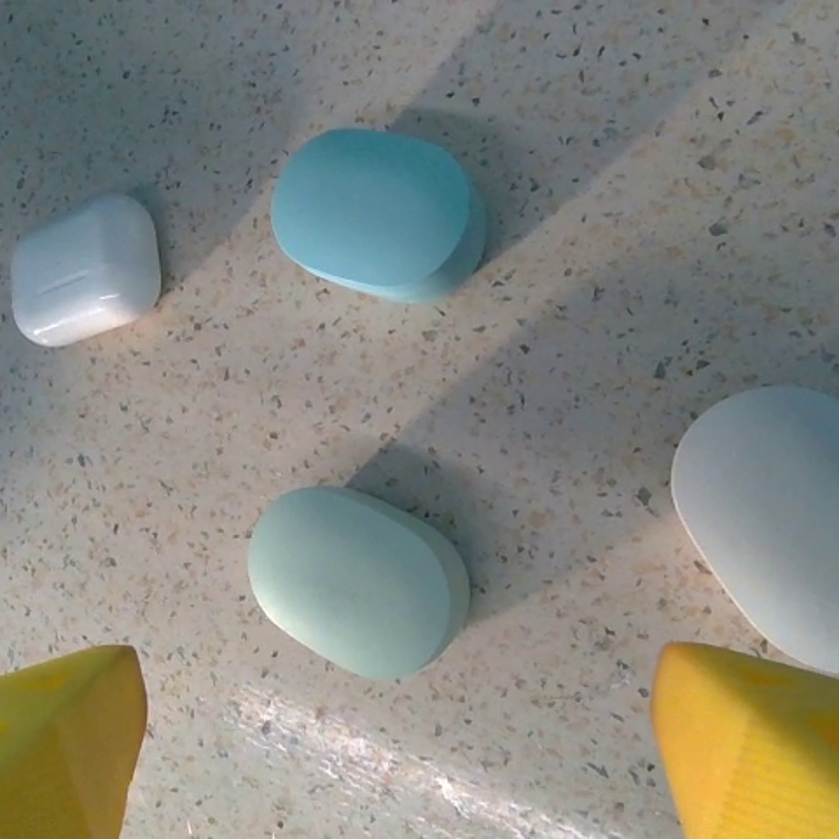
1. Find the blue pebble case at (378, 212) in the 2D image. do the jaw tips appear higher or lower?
lower
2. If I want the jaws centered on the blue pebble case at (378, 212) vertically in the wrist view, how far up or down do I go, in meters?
up: 0.044
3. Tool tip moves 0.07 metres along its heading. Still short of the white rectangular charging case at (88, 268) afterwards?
yes
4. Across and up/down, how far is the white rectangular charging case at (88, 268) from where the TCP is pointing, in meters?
left: 0.100; up: 0.020
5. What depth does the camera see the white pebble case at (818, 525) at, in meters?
0.130
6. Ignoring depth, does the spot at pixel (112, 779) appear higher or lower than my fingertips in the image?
lower
